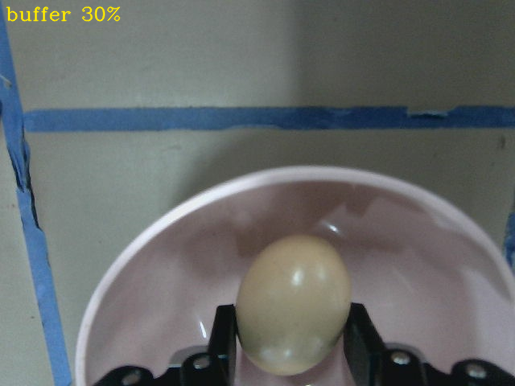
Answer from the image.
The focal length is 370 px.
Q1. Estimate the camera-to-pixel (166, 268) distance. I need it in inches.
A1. Around 6.3 inches.

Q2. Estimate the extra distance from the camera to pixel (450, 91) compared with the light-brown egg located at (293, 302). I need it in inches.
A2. It's 0.9 inches deeper.

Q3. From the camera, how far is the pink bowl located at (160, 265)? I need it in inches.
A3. 6.2 inches, roughly.

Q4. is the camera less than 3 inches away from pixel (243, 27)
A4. No

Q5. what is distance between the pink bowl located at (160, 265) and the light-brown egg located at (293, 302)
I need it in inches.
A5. Somewhere around 2.3 inches.

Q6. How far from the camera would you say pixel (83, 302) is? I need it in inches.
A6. 7.4 inches from the camera.

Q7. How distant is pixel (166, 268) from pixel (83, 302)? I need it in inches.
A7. approx 2.4 inches

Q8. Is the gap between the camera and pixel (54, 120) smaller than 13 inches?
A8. Yes

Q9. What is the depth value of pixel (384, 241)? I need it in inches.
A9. Pixel (384, 241) sits about 6.6 inches away.

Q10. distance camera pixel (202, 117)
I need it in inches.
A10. Maybe 6.4 inches.

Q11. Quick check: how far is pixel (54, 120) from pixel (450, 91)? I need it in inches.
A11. roughly 6.9 inches

